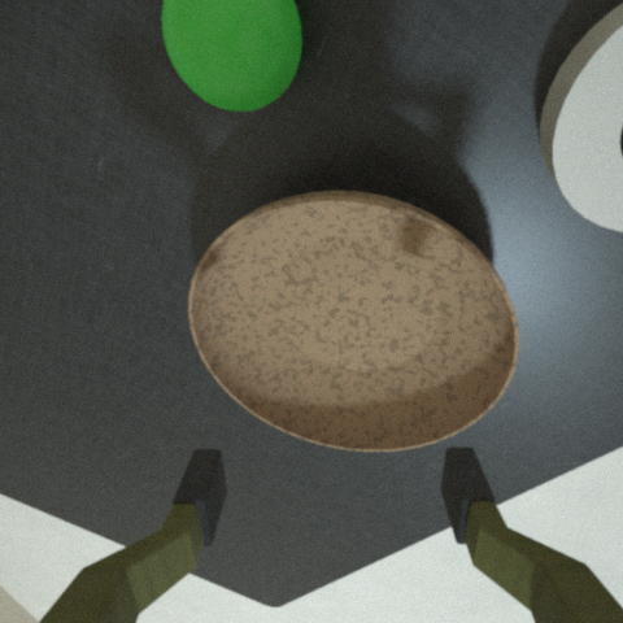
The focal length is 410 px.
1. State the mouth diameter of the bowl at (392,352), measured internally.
13 centimeters
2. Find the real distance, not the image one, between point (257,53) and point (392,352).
14 centimeters
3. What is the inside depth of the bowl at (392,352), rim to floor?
3 centimeters
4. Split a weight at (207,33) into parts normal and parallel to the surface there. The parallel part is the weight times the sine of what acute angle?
8°
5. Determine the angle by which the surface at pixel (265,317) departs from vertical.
64°
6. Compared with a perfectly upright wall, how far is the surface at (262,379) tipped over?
42°
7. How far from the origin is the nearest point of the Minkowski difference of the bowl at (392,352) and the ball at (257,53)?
3 centimeters
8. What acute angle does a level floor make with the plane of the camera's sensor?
40°
